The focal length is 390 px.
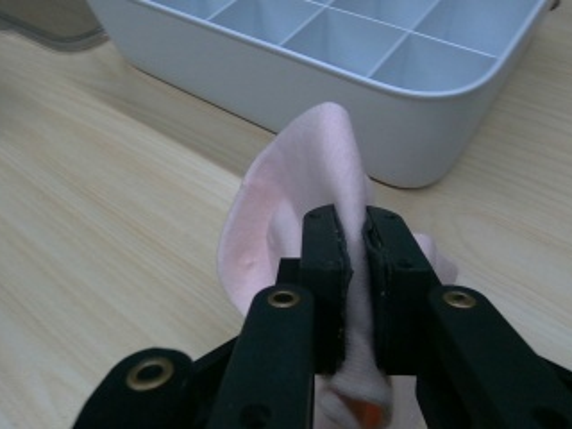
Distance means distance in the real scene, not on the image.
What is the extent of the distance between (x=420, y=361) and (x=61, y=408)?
0.614 ft

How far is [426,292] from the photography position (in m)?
0.07

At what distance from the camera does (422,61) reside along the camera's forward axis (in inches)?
9.25

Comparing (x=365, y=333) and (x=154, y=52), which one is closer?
(x=365, y=333)

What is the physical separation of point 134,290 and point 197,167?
0.295 feet

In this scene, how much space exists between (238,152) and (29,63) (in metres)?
0.23

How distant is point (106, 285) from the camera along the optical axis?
226mm

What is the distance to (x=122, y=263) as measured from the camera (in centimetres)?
23.2

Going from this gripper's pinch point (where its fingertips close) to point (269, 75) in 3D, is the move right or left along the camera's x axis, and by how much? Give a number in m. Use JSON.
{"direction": "left", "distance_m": 0.027}

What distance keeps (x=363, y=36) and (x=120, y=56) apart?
0.717ft

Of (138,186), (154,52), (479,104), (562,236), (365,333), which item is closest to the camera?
(365,333)

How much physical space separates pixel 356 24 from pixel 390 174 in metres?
0.10

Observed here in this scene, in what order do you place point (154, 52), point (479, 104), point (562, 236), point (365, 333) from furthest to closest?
point (154, 52), point (562, 236), point (479, 104), point (365, 333)

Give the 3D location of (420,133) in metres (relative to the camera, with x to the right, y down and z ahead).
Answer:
(0.066, -0.040, 0.185)

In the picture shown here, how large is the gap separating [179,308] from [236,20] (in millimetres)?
202

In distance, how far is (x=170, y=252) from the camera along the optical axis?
23.2 cm

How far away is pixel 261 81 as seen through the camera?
8.98 inches

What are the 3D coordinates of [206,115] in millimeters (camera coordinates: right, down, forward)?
(-58, -74, 294)

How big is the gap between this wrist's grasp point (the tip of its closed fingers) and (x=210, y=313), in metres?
0.12

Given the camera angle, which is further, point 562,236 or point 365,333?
point 562,236

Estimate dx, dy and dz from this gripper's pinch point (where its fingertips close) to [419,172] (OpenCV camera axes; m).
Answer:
(0.058, -0.030, 0.103)

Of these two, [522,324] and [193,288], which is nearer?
[522,324]

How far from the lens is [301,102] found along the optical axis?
0.22 metres

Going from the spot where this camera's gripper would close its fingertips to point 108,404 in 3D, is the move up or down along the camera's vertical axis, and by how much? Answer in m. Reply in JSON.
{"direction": "down", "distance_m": 0.019}

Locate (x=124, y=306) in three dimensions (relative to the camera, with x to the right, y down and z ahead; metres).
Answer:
(-0.087, 0.050, 0.217)

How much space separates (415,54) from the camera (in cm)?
23.4

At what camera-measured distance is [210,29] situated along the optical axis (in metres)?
0.22
